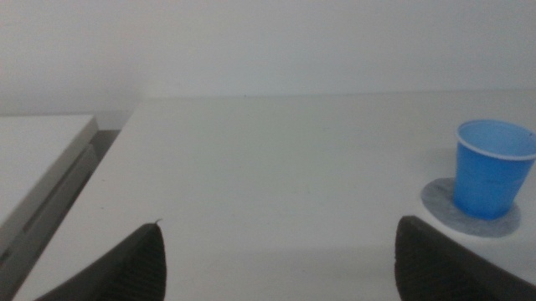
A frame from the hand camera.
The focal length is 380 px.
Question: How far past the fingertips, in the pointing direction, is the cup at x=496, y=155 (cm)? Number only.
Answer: 18.2

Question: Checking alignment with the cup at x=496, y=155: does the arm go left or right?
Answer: right

